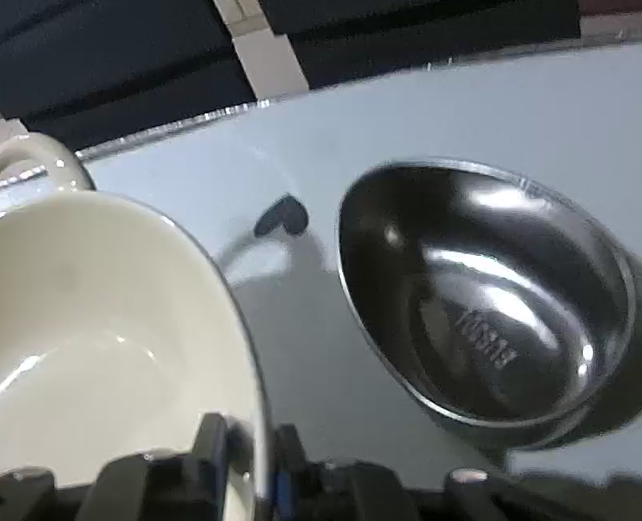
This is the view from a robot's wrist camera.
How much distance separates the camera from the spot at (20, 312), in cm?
18 cm.
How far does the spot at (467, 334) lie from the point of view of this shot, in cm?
23 cm.
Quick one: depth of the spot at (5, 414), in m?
0.18 m.
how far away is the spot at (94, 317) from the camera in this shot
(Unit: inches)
7 in.
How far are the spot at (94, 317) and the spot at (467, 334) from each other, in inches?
5 in.
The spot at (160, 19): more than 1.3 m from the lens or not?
Nope.
